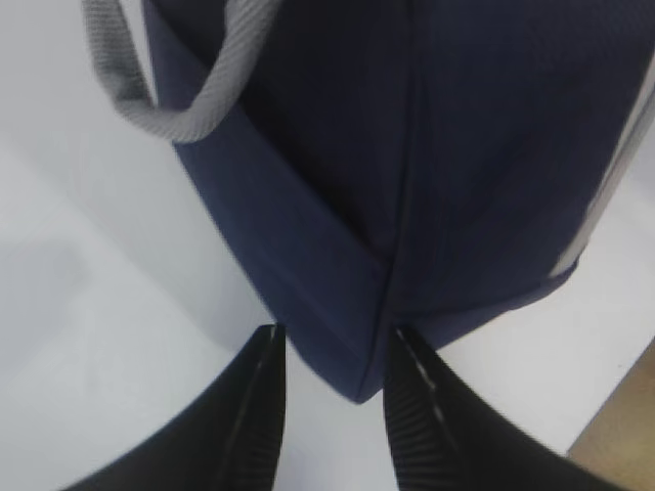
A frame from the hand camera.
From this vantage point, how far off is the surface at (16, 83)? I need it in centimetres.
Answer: 29.4 cm
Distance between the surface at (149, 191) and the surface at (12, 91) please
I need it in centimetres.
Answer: 9.3 cm
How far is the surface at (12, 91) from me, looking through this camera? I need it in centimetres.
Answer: 29.4 cm
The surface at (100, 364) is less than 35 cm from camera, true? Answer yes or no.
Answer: Yes
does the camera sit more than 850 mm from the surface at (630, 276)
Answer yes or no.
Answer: No
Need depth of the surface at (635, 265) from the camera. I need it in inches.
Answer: 14.9 in
